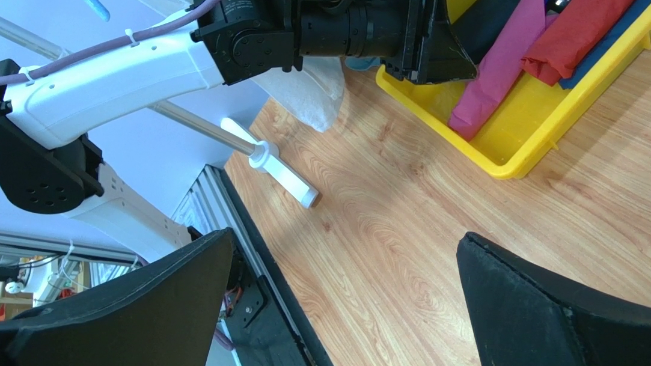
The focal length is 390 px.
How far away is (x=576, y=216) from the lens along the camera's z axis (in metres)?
0.374

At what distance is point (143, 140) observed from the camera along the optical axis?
2.743 feet

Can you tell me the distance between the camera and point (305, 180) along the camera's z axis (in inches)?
26.18

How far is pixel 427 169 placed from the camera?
1.676 ft

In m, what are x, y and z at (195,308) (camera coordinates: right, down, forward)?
(-0.039, 0.038, 0.118)

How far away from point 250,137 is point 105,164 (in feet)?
1.159

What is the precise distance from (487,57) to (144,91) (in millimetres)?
369

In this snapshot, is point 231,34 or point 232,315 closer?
point 231,34

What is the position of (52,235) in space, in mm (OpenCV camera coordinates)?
(-597, 117, 868)

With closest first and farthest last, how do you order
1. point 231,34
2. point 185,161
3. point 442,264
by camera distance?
point 231,34
point 442,264
point 185,161

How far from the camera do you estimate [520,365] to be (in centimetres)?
9.1

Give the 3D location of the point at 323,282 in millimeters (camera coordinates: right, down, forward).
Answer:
(-2, 150, 578)

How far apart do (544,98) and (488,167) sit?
121mm

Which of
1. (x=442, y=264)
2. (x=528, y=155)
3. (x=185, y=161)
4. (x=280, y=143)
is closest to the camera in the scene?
(x=528, y=155)

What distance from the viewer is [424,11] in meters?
0.379

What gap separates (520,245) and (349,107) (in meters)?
0.354

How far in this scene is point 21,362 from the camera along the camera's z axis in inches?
2.24

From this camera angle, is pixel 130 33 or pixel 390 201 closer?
pixel 130 33

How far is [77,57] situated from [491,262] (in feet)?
1.260

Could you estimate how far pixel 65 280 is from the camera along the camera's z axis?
1396 millimetres

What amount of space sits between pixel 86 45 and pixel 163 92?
1.405 feet

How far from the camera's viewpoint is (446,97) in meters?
0.520

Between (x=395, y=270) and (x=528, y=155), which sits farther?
(x=395, y=270)
